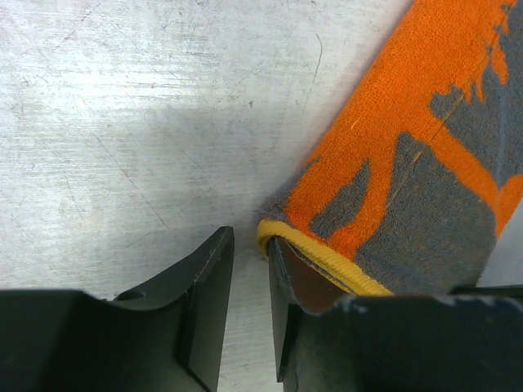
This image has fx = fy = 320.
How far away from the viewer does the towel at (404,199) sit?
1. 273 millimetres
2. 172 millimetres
2.
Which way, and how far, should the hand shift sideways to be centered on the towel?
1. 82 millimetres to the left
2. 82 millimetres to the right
2.
